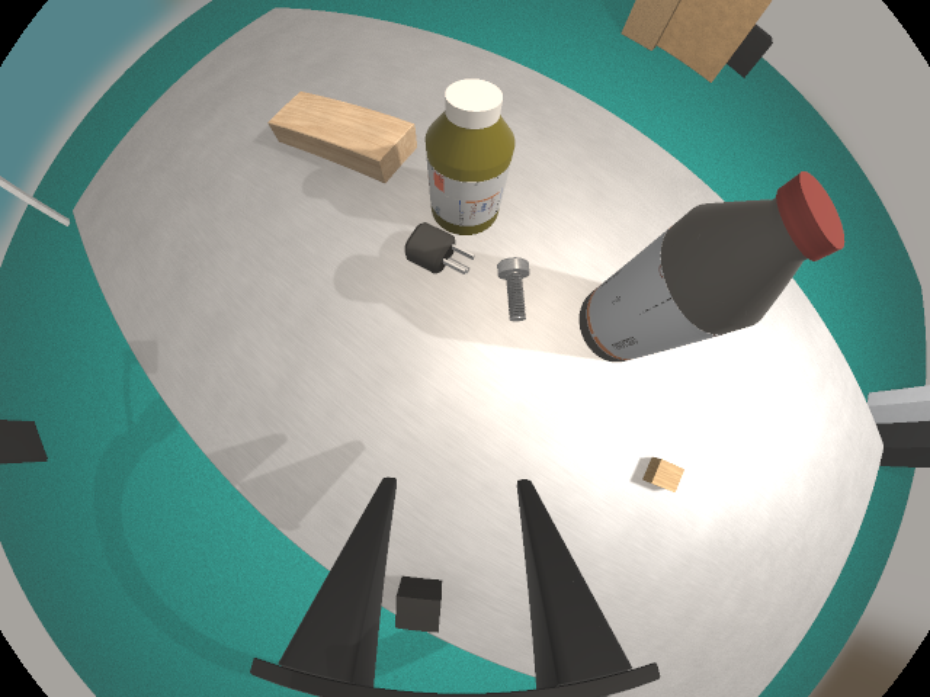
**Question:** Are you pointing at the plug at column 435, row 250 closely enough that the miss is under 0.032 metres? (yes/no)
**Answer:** no

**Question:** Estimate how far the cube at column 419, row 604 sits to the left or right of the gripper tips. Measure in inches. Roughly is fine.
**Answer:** left by 1

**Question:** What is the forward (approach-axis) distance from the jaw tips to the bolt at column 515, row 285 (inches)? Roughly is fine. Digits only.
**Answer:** 5

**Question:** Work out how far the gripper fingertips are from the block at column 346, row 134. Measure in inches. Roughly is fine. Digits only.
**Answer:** 11

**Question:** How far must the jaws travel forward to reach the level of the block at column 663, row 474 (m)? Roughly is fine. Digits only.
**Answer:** 0.05

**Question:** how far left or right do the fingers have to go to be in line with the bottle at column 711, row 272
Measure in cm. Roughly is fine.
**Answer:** right by 10

